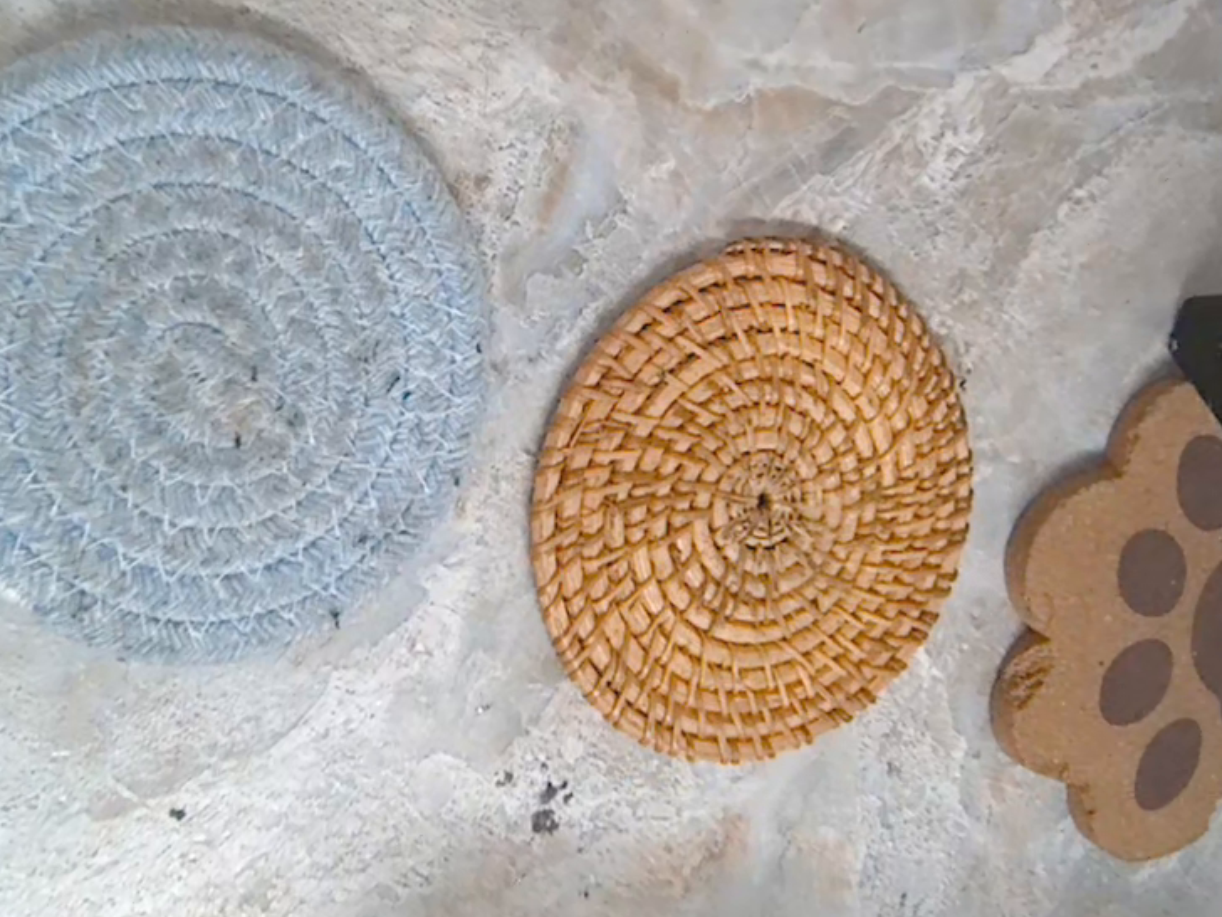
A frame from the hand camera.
The answer for where the paw-shaped cork coaster at x=1182, y=667 is vertically in the image relative to the round rattan coaster at x=757, y=471 is down.
toward the round crochet coaster at x=175, y=274, the camera-relative depth direction for the paw-shaped cork coaster at x=1182, y=667: closer
from the camera's view, the round crochet coaster at x=175, y=274 is, relative to the round rattan coaster at x=757, y=471, on the left.
The round crochet coaster at x=175, y=274 sits, compared with the paw-shaped cork coaster at x=1182, y=667, to the left in the photo.
Considering only the image's vertical axis, the way the round crochet coaster at x=175, y=274 lies from the round rattan coaster at x=757, y=471 is up.
